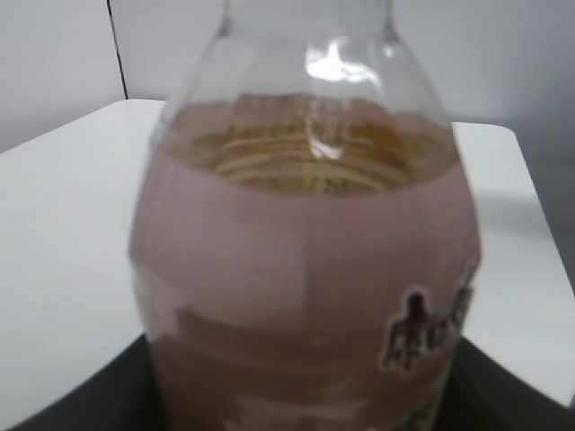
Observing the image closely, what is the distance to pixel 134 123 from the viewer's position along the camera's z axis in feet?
1.92

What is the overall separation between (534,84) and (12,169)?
57.5 cm

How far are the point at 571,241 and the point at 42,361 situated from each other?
598 millimetres

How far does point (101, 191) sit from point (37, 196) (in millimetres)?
55

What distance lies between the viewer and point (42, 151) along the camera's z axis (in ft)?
1.66

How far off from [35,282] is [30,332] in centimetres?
5.0

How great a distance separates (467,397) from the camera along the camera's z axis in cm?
7.6

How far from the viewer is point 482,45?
0.51 meters

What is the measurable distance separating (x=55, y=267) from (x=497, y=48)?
19.44 inches

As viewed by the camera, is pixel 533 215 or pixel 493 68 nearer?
pixel 533 215

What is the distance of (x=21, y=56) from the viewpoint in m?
0.57

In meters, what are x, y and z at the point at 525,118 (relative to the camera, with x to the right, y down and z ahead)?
(0.281, -0.097, 0.528)

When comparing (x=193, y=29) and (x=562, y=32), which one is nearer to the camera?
(x=562, y=32)

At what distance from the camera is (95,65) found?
67.7cm

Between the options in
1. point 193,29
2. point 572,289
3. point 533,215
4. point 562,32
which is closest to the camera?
point 572,289

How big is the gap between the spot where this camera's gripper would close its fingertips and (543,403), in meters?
0.06

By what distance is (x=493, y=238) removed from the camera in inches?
13.11

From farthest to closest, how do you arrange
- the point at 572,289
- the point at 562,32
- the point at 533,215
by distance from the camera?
the point at 562,32 → the point at 533,215 → the point at 572,289

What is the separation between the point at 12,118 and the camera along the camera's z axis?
576mm

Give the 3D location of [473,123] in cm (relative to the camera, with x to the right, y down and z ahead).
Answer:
(22.9, -9.6, 54.9)

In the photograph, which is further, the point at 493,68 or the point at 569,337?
the point at 493,68

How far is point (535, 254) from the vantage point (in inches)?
12.35

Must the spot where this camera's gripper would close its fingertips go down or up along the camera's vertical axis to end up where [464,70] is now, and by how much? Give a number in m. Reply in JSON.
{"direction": "up", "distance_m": 0.190}

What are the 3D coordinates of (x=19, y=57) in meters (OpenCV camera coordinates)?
(-0.343, -0.184, 0.569)

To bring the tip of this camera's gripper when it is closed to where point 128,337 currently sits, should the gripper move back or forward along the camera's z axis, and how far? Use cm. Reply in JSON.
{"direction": "forward", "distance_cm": 13.4}

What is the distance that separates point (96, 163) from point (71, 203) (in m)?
0.09

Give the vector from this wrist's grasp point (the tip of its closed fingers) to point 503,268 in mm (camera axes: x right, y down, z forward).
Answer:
(143, 11, 181)
